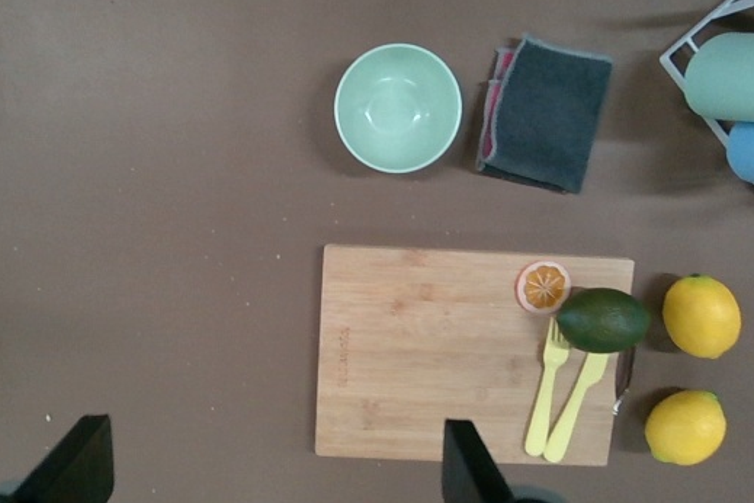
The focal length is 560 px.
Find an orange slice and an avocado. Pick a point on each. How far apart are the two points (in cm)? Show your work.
Orange slice: pixel (544, 282), depth ≈ 58.8 cm
Avocado: pixel (602, 320), depth ≈ 53.8 cm
Difference across the image ≈ 4.8 cm
Depth difference = 58.8 - 53.8 = 5.0 cm
Distance = √(difference across the image² + depth difference²) = √(4.8² + 5.0²) = 6.9 cm
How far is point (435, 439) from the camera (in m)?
0.62
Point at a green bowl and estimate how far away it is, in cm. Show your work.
Position in the image: (398, 98)
Edges: (398, 44), (398, 172)
Span in pixels = 172 - 44 = 128 px
Actual span ≈ 12.0 cm
Distance = focal length · actual span / span in pixels = 560 · 12.0 / 128 = 52.5 cm
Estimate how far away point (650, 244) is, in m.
0.60
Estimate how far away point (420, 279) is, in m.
0.59
